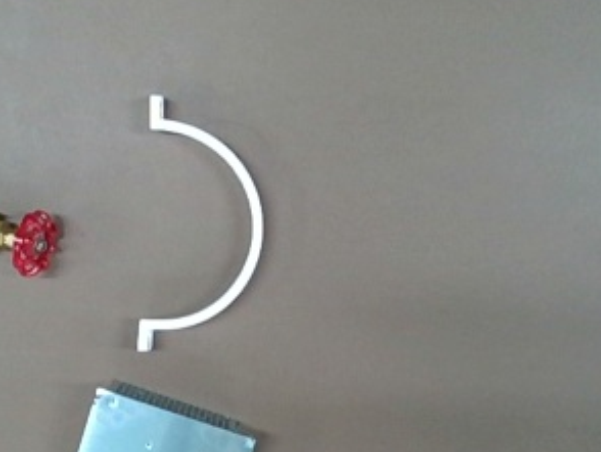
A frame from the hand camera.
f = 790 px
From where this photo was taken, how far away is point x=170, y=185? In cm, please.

62.6 centimeters

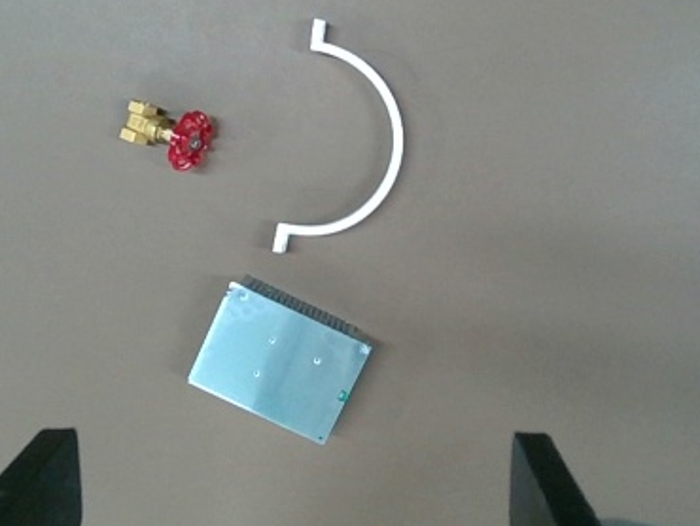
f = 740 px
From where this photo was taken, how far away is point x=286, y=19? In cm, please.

60.4 centimeters

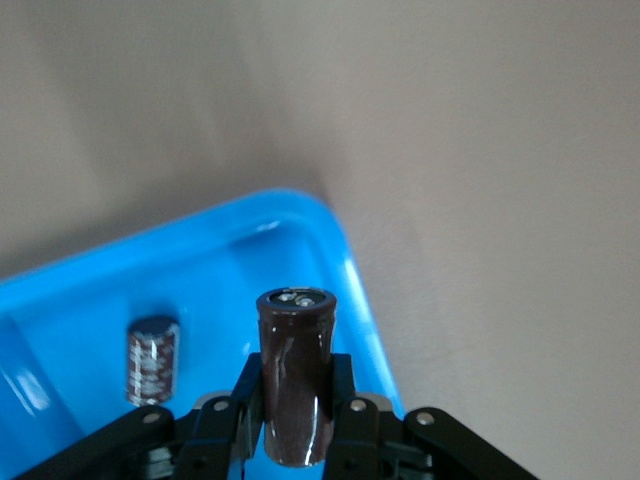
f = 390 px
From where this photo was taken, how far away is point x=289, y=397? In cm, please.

13.4 centimeters

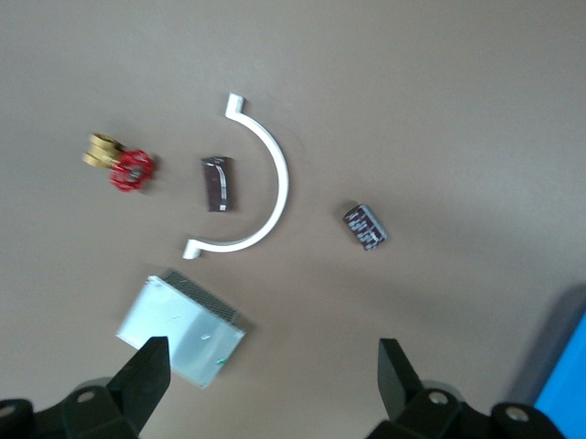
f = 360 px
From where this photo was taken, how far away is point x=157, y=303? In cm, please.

42.4 centimeters

